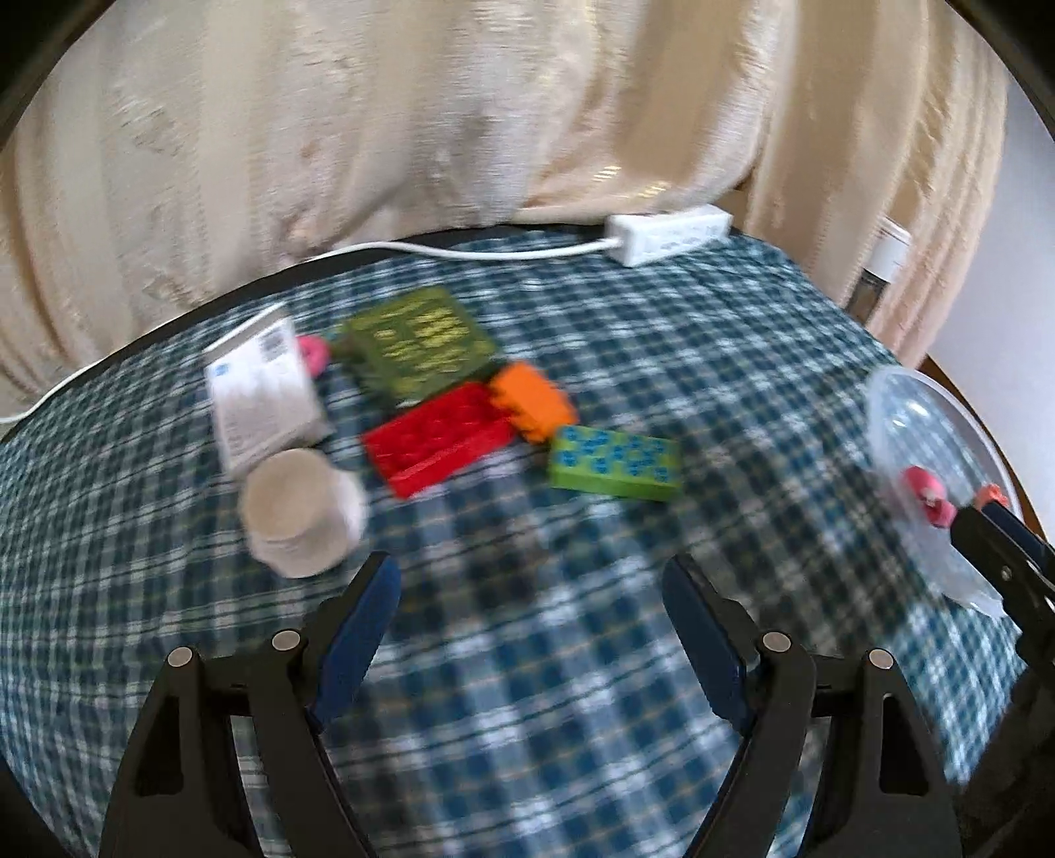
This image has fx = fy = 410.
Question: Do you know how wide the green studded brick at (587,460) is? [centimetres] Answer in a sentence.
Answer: That'd be about 3.2 centimetres.

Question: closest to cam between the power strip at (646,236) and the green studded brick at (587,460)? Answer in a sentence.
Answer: It looks like the green studded brick is nearer.

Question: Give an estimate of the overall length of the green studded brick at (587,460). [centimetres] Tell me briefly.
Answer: Somewhere around 6.4 centimetres.

